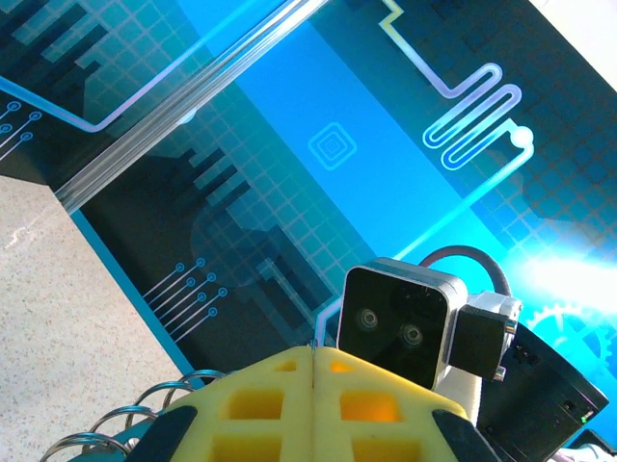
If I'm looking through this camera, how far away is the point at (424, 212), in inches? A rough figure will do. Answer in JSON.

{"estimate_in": 28}

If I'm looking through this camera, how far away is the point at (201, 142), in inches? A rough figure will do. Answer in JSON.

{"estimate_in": 30}

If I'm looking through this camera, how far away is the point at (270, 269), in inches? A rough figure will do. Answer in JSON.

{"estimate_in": 29}

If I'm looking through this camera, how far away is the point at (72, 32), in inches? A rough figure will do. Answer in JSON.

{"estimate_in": 20}

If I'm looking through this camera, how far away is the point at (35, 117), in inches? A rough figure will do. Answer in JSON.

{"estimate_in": 22}

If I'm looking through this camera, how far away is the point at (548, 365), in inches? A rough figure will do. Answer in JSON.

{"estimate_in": 7}

